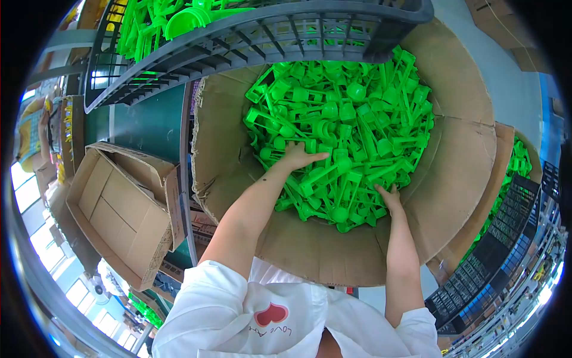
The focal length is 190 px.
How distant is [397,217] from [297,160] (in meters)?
0.307

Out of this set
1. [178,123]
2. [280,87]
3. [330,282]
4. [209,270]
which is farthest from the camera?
[280,87]

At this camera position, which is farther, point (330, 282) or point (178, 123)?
point (330, 282)

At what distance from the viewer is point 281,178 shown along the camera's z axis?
1.344 ft

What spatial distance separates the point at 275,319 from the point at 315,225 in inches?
16.31

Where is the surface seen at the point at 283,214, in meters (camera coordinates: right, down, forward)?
(-0.020, 0.087, 0.567)

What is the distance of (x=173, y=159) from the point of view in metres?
0.354

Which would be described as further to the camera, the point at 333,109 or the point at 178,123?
the point at 333,109

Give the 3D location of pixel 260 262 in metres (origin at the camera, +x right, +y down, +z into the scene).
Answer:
(-0.092, 0.236, 0.532)

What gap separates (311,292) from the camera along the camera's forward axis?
0.266 m

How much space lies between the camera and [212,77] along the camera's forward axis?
26.4 centimetres

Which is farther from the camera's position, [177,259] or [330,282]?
[177,259]

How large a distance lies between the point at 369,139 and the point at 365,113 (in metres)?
0.086

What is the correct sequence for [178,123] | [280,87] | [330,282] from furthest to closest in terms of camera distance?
[280,87] > [330,282] > [178,123]

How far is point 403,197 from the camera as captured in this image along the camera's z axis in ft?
1.904

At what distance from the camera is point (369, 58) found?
194 mm

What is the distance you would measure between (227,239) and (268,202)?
0.421 ft

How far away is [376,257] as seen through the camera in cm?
48.7

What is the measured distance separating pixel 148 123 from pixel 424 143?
32.98 inches

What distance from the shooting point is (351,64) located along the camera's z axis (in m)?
0.373

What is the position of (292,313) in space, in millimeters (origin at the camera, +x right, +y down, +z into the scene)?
(4, 164, 199)

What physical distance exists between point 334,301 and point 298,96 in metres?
0.516

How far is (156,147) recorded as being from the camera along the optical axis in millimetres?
354
